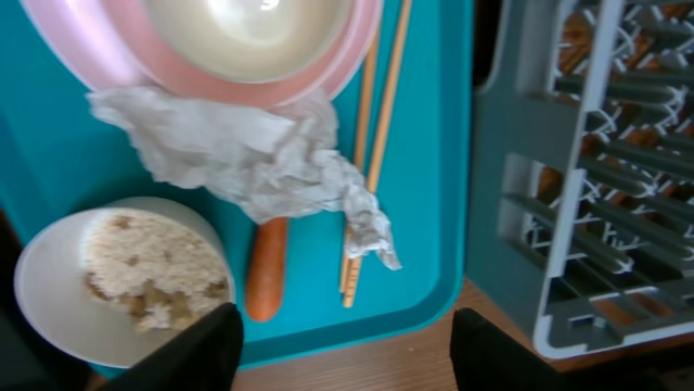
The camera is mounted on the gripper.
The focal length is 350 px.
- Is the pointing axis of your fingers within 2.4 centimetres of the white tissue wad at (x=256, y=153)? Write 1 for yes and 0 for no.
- 0
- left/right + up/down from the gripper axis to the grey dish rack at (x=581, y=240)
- Right by 6.6 inches / down by 2.6 inches.
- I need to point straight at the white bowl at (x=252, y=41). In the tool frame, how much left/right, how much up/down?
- Left by 2.3 inches / up by 2.5 inches.
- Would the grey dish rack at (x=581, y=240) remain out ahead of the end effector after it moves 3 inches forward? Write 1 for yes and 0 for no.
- 1
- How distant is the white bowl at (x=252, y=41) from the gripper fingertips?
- About 7.2 inches.
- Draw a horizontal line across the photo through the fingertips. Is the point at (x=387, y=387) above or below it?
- Below.
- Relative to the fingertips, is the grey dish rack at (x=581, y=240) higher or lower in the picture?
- Higher.
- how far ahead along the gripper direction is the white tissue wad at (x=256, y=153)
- About 4.3 inches.
